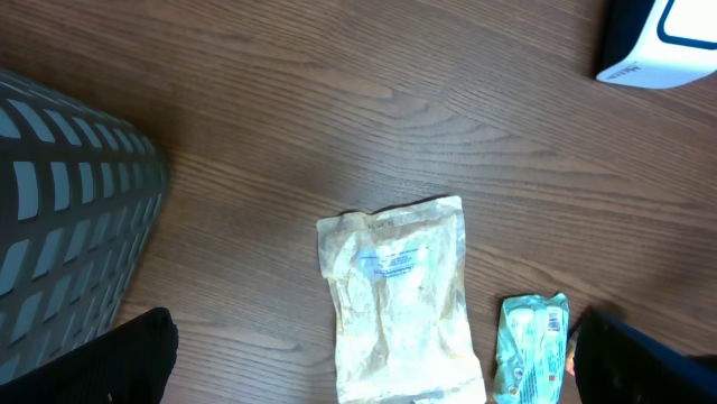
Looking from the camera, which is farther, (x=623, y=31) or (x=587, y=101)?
(x=587, y=101)

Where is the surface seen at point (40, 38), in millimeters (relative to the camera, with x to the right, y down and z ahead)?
(-296, -152, 334)

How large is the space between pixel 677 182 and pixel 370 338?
1.246 ft

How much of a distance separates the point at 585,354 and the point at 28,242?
0.214m

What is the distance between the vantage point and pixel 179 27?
341 millimetres

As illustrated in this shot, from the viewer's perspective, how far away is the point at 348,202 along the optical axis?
0.375 m

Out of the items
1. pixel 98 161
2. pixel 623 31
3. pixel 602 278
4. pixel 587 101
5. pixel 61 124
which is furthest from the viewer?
pixel 602 278

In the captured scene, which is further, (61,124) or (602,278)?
(602,278)

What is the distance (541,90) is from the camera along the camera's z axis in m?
0.375

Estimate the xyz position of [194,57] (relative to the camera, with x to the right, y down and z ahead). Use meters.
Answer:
(-0.159, -0.139, 0.346)

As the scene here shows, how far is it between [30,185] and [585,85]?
45.3cm

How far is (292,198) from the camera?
0.371 meters

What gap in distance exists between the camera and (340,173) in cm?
37.1

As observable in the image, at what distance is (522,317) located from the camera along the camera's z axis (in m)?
0.383

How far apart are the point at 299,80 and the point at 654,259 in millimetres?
440

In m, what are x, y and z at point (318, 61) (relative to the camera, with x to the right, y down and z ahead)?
(-0.041, -0.138, 0.355)

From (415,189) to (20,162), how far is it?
303mm

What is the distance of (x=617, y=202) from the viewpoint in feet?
1.307

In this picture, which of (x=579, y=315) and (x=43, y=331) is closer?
(x=43, y=331)

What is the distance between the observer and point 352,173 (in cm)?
37.2

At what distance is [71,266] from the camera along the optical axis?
0.677ft

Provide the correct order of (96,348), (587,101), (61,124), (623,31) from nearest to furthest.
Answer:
(96,348) < (61,124) < (623,31) < (587,101)

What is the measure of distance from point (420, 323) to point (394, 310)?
0.031 metres
